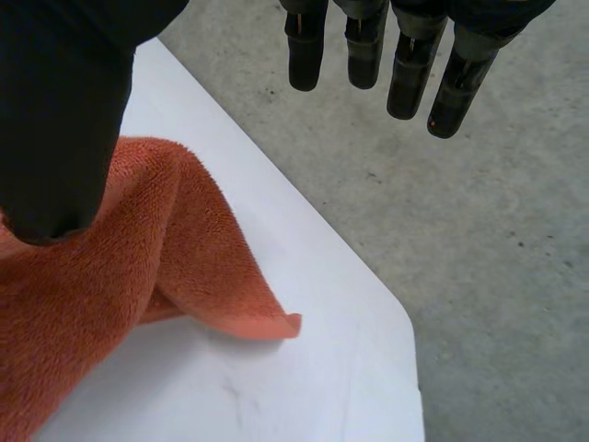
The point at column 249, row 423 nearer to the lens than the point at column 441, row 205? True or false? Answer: True.
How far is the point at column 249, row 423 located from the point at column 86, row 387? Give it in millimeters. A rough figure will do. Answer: 112
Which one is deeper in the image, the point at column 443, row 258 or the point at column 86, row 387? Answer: point at column 443, row 258
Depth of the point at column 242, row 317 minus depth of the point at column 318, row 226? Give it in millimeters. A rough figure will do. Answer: -305
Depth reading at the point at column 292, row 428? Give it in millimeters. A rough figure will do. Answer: 275
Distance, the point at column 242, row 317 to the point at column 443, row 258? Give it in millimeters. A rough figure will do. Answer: 427
